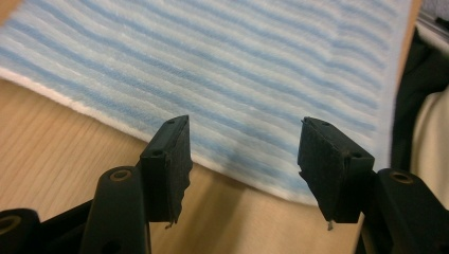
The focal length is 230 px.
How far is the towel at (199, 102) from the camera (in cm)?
16.4
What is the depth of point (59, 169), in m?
0.137
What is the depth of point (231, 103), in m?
0.161
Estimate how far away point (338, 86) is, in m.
0.175
